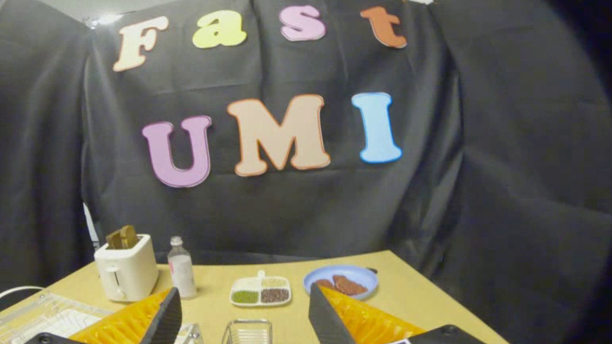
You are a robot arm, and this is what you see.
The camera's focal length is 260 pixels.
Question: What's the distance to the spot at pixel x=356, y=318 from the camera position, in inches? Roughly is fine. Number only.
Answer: 4

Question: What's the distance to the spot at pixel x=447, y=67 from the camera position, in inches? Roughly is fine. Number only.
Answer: 38

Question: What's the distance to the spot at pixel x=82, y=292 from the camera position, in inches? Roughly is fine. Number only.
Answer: 19

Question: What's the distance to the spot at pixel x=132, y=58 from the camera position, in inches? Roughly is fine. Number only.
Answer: 36

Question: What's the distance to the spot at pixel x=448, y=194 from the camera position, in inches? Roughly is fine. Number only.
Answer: 36

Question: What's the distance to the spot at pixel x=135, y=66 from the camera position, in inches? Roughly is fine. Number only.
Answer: 36

